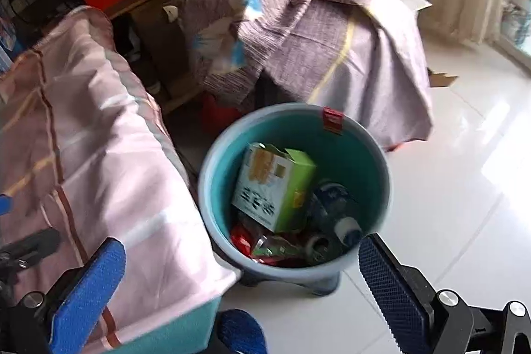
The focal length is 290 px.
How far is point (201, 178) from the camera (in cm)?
35.1
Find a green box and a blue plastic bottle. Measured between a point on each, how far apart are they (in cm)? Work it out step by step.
Green box: at (273, 185), depth ≈ 36.7 cm
Blue plastic bottle: at (333, 211), depth ≈ 35.4 cm
Gap in the image plane ≈ 8.5 cm
Depth gap = 36.7 - 35.4 = 1.3 cm
Straight-line distance = √(gap in the image plane² + depth gap²) = √(8.5² + 1.3²) = 8.6 cm
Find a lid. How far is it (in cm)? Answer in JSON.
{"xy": [348, 234], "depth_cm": 32.4}
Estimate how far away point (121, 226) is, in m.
0.26
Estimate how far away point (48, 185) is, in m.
0.32
